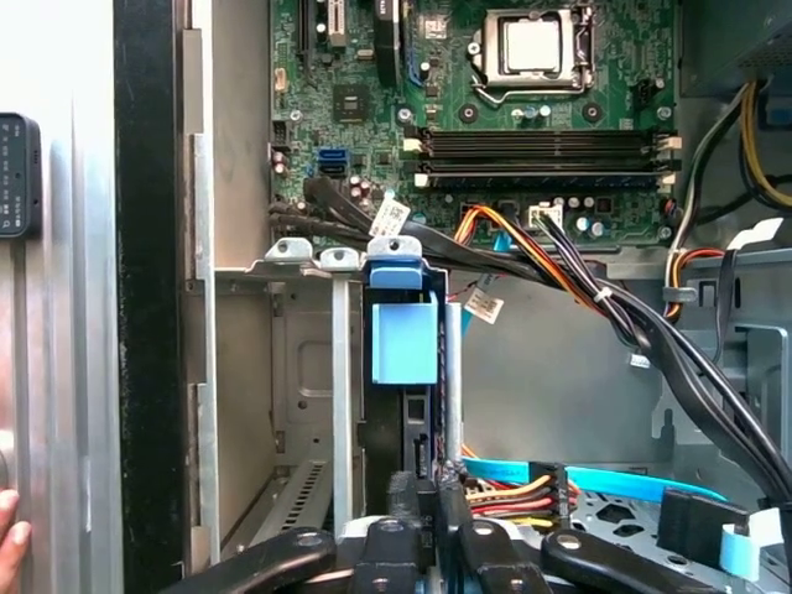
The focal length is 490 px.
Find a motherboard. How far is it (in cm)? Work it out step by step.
Pixel: (521, 108)
Edge pixels: (274, 124), (673, 124)
Apparent size = 673 − 274 = 399 px
True size ≈ 24.0 cm
Distance from the camera = focal length × true size ÷ apparent size = 490 × 24.0 ÷ 399 = 29.5 cm
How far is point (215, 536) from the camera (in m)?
0.15
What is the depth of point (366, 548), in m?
0.10
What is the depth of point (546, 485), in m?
0.17
